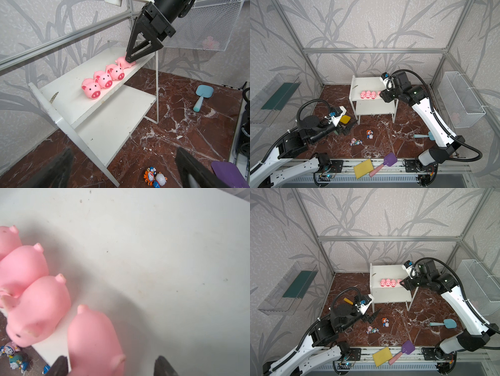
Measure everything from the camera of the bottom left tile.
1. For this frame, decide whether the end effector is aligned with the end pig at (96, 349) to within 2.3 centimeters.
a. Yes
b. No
a
